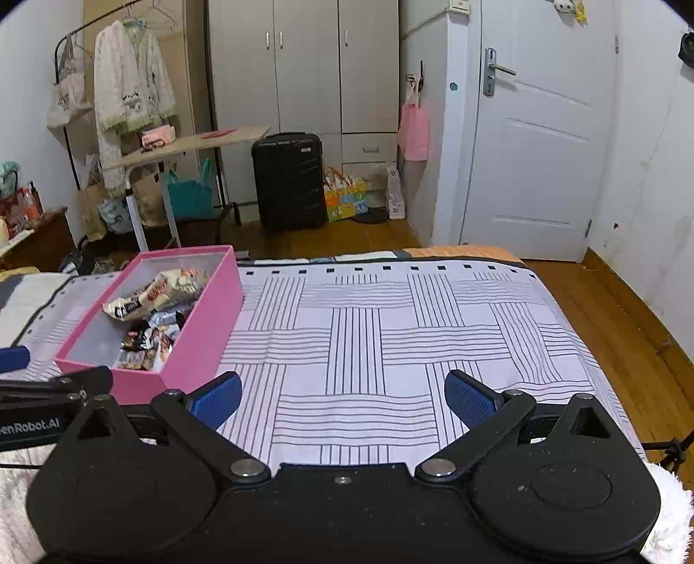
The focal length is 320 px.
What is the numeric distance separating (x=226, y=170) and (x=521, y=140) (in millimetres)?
1528

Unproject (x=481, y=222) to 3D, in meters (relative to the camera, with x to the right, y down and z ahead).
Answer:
(0.660, -0.373, 1.401)

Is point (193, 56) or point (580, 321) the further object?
point (193, 56)

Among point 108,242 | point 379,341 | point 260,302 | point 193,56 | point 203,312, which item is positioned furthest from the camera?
point 108,242

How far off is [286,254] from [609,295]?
68.51 inches

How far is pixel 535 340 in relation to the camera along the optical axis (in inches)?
17.44

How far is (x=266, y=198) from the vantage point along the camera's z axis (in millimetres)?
1618

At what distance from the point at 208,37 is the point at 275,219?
42.72 inches

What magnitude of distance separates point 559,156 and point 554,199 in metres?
0.228

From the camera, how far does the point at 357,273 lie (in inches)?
24.29

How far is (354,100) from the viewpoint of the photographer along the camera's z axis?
5.113 ft

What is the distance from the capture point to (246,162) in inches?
64.36

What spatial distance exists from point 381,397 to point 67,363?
0.409m

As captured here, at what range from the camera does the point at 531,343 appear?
1.439ft

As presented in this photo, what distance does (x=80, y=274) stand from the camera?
0.998 m

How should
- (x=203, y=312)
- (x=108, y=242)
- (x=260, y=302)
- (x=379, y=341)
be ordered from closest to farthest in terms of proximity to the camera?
(x=203, y=312) < (x=379, y=341) < (x=260, y=302) < (x=108, y=242)

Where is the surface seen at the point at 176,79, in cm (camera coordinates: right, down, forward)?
(-92.2, -123.9, 131.6)

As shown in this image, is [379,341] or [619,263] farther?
[619,263]

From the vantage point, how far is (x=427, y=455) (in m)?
0.319

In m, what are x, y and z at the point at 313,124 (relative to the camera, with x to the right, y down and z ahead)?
(-0.155, -0.987, 1.610)

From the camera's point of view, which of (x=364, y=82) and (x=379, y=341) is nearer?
(x=379, y=341)

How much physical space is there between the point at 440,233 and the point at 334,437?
1282 millimetres

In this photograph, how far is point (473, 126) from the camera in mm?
1129
